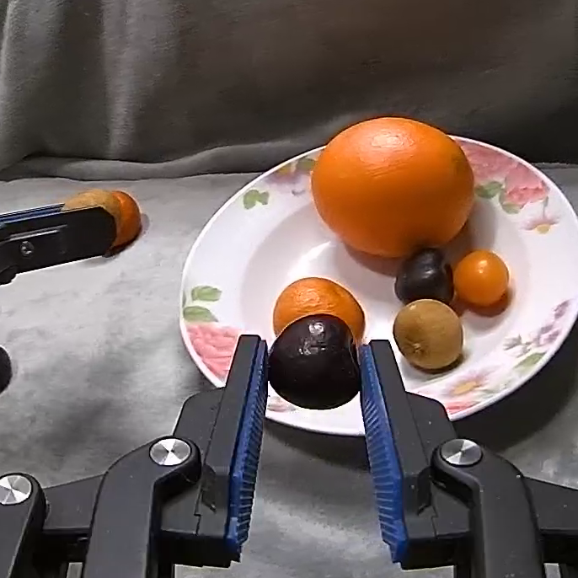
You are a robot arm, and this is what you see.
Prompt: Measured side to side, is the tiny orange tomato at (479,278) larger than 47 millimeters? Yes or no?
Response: No.

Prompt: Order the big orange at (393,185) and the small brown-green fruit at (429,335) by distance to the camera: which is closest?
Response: I'd say the small brown-green fruit.

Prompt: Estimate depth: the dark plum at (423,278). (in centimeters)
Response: 21.0 centimeters, roughly.

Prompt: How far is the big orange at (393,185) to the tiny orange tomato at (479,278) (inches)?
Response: My estimate is 2.1 inches.

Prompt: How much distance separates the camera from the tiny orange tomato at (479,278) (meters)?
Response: That's 0.202 meters.

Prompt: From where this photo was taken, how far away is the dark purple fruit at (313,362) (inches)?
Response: About 4.5 inches from the camera.

